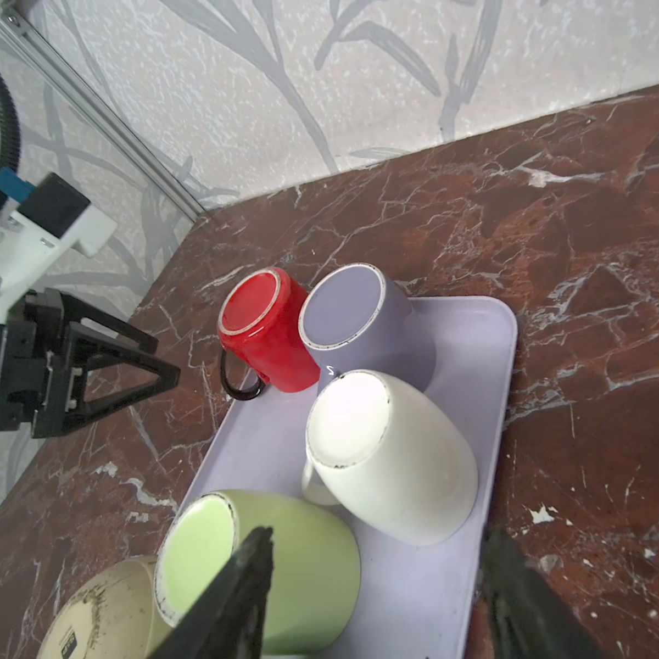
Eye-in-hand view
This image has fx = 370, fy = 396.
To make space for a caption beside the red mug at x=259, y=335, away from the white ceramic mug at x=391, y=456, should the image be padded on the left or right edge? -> Left.
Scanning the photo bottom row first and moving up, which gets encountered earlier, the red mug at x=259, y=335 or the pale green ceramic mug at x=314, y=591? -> The pale green ceramic mug.
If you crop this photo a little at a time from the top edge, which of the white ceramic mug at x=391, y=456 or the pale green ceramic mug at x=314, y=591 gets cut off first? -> The white ceramic mug.
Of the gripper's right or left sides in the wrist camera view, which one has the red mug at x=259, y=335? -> Left.
